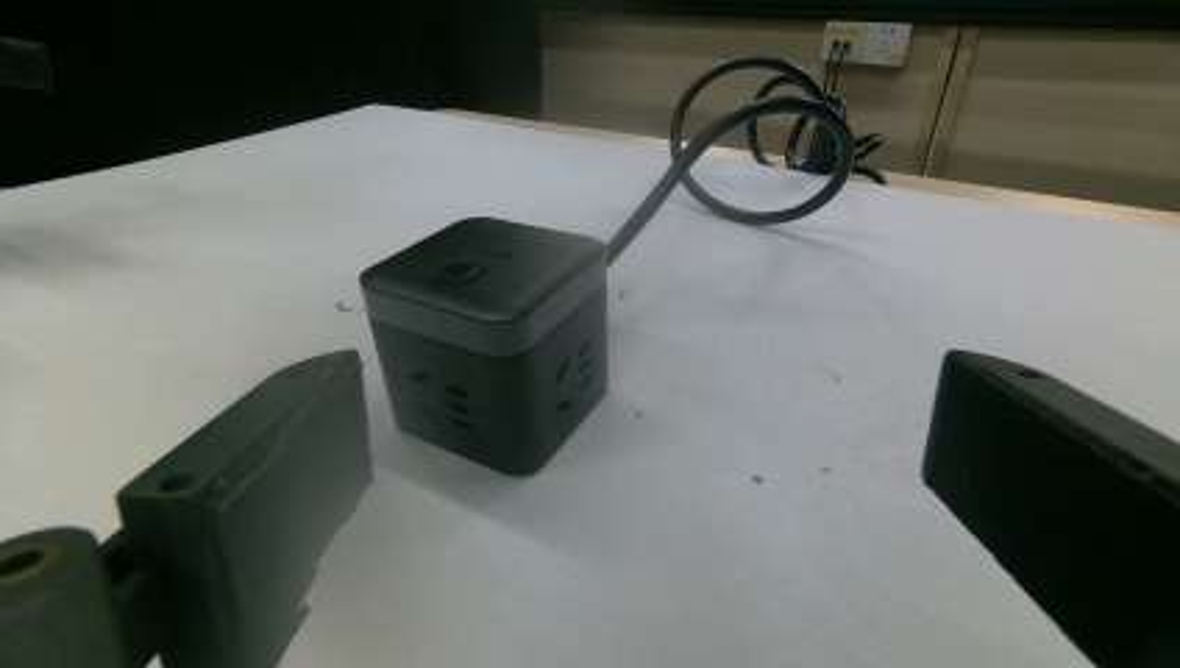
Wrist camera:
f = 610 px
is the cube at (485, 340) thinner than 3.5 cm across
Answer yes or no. No
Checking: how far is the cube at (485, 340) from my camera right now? Maybe 16.2 cm.
